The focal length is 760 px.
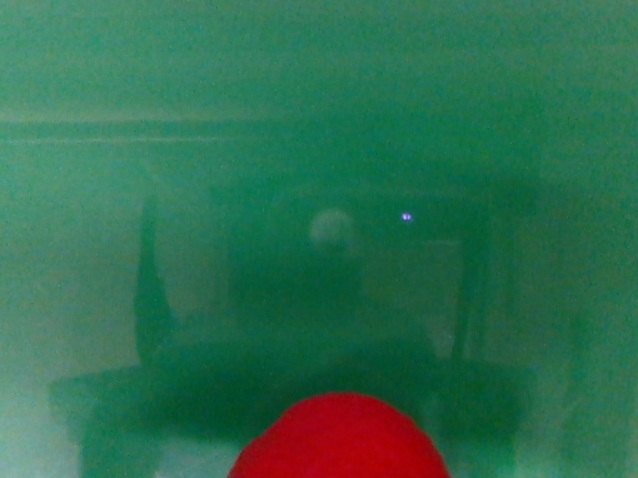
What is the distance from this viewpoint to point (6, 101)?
0.485ft

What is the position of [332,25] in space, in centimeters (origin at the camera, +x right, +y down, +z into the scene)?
(0.2, -4.1, 14.7)

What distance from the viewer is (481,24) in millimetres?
148

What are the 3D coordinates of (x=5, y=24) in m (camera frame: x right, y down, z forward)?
(-0.059, -0.041, 0.146)

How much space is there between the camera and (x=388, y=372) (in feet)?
0.510

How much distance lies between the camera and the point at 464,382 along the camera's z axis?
0.156m

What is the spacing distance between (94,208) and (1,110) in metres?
0.025

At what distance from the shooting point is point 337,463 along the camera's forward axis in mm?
125

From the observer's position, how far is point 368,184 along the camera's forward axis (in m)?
0.151

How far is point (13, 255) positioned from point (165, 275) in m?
0.030

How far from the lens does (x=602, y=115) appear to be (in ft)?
0.494

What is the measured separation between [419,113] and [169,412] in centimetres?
7.8

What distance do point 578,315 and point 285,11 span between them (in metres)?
0.083

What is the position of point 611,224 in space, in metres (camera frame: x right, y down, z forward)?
(0.058, -0.003, 0.153)

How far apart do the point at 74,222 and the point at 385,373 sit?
0.228 feet

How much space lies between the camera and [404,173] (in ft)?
0.495

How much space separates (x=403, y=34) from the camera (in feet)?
0.484
